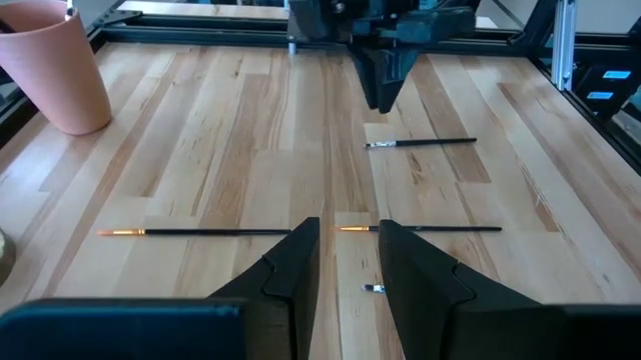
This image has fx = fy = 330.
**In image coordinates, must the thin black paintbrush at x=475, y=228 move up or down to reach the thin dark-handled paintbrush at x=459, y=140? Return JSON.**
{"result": "up"}

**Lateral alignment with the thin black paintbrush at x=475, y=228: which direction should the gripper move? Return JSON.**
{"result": "right"}

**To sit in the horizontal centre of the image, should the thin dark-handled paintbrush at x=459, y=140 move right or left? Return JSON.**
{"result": "left"}

